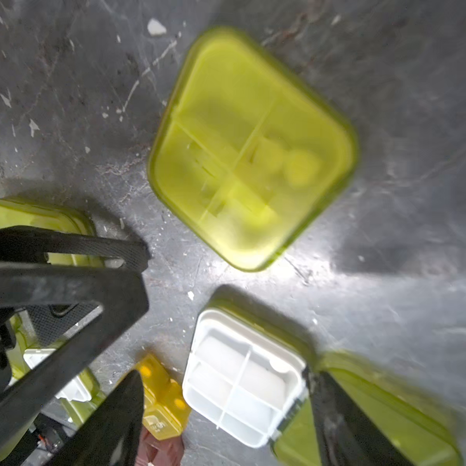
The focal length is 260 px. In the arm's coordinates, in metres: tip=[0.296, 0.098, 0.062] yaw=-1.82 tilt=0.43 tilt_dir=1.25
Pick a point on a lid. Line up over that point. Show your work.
Lid: at (254, 152)
Spot straight below the gripper: (276, 291)
Error right in the image: about -0.009 m
Error up in the image: about 0.070 m
Image right, in the arm's axes = (cos(yaw), sin(yaw)) = (cos(-1.82), sin(-1.82)) = (-0.247, -0.969)
Image up, in the arm's axes = (-sin(yaw), cos(yaw)) = (0.969, -0.247)
Move = error right * image right + error up * image up = -0.009 * (-0.247, -0.969) + 0.070 * (0.969, -0.247) = (0.070, -0.009) m
Target = tip + move = (0.296, 0.098) + (0.070, -0.009) = (0.366, 0.089) m
Length of the move = sqrt(0.070^2 + (-0.009)^2) = 0.071 m
Lined up already (within 0.02 m)? 0.071 >= 0.02, so no
